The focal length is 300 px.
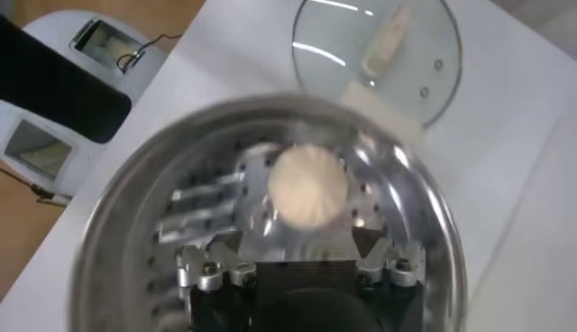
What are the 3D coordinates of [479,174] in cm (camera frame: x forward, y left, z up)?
(47.7, -30.5, -0.5)

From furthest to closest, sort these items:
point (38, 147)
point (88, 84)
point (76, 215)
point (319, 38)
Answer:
point (38, 147) → point (88, 84) → point (319, 38) → point (76, 215)

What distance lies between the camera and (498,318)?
0.461m

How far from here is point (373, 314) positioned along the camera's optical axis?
13.0 centimetres

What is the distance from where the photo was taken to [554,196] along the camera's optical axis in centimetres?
48.7

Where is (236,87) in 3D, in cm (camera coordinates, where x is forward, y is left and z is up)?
(43.9, 8.0, 12.3)

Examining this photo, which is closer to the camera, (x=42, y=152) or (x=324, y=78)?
(x=324, y=78)

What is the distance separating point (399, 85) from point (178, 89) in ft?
1.113

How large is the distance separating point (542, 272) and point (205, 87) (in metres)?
0.604

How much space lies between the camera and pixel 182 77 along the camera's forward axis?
0.432 meters

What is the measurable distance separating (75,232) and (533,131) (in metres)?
0.723

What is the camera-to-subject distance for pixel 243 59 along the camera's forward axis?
1.455ft

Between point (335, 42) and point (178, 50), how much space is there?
0.237 metres

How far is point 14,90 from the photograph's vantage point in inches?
26.39

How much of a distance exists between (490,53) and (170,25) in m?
1.091

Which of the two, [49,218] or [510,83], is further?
[49,218]

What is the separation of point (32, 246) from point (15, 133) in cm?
43.0

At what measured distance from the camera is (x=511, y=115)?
48.9cm

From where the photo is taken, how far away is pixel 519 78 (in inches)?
19.52

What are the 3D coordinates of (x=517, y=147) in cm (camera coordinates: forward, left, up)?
(48.7, -37.5, 3.9)

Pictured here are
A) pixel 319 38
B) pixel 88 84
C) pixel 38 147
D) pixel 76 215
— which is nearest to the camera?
pixel 76 215

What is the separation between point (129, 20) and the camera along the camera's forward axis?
1.122 m
